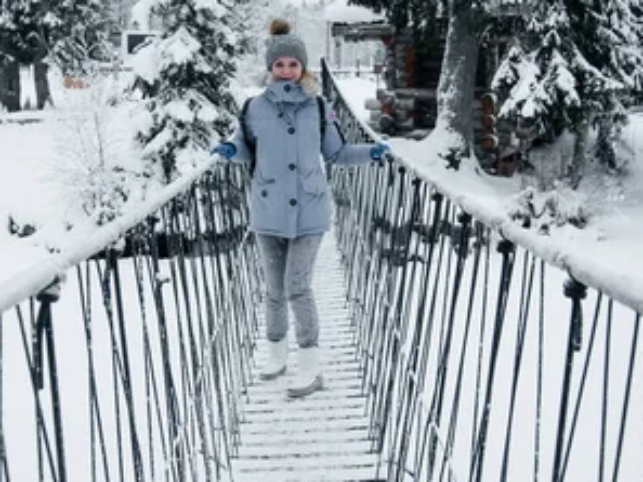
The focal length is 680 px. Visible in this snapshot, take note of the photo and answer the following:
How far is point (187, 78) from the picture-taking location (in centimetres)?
1077

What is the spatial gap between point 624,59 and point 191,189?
32.0 ft

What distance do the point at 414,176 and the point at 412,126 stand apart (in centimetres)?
1254

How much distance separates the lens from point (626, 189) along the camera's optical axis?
13.7 m

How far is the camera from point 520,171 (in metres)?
11.9

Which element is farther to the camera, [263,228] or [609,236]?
[609,236]

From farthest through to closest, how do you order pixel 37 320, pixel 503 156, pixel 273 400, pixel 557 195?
pixel 503 156 → pixel 557 195 → pixel 273 400 → pixel 37 320

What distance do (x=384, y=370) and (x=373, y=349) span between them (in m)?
0.62

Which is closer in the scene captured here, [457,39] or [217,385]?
[217,385]

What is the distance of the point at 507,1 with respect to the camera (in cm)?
984

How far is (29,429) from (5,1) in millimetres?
13358

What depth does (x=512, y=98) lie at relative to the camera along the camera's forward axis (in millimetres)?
9887

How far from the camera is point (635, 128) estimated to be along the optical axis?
17.8 m

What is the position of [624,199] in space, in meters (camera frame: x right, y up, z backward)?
(5.64, 0.79, -13.07)

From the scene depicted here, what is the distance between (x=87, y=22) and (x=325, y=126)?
604 inches

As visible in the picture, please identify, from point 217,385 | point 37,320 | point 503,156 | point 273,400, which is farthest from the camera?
point 503,156

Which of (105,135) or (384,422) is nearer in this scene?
(384,422)

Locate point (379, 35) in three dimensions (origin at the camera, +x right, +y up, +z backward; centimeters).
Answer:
(135, 483, -1577)

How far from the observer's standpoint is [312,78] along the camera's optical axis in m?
3.63

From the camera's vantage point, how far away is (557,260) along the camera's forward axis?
1.46 metres

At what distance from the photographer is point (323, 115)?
12.2ft

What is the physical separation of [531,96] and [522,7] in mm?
1407

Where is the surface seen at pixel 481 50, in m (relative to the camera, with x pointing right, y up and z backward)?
(3.20, 3.85, -13.72)
